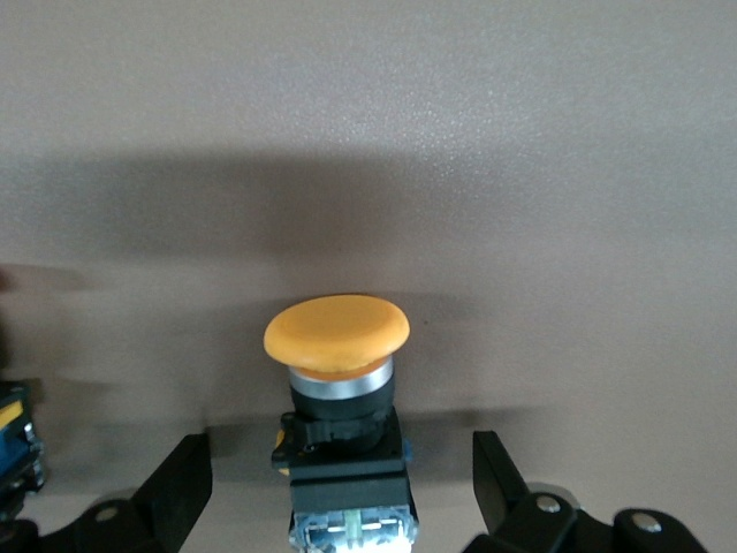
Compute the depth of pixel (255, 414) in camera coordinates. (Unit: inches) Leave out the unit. 5.9
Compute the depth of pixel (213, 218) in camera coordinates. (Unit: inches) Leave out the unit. 5.2
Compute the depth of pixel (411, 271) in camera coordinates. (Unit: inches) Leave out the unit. 5.5
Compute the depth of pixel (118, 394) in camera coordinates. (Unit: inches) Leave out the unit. 5.7
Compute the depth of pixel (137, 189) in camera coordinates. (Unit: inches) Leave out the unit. 5.1
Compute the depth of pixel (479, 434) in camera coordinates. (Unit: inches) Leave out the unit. 5.6
